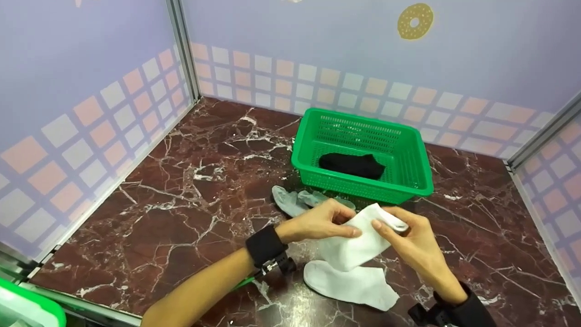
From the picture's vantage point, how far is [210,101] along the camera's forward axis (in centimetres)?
91.6

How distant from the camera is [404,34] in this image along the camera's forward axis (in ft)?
2.216

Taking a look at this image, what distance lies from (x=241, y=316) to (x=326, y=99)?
70.1 centimetres

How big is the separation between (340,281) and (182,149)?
571mm

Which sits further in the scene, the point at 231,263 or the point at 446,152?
the point at 446,152

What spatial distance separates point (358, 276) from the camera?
502mm

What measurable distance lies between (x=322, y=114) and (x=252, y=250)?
49.8 centimetres

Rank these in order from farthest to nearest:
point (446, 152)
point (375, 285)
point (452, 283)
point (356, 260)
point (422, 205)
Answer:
point (446, 152), point (422, 205), point (375, 285), point (356, 260), point (452, 283)

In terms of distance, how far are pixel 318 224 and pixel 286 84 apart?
23.78 inches

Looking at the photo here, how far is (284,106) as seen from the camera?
0.926m

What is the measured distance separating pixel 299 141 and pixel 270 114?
0.301m

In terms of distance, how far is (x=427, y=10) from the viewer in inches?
24.77

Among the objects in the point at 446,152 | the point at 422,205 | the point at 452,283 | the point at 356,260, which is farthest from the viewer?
the point at 446,152

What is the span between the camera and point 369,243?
413mm

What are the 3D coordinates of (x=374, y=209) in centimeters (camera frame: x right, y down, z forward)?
(14.6, 8.1, 41.4)

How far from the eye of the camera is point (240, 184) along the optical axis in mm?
661

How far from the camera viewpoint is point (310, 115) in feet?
2.383

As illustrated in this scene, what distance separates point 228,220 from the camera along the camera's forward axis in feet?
1.917

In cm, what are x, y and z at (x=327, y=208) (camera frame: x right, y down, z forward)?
(6.6, 7.9, 42.4)

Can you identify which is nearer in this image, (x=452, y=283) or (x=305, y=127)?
(x=452, y=283)

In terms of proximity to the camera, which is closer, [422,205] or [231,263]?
[231,263]

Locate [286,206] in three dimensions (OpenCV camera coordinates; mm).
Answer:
(-11, 108, 609)

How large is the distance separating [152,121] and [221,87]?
284 millimetres
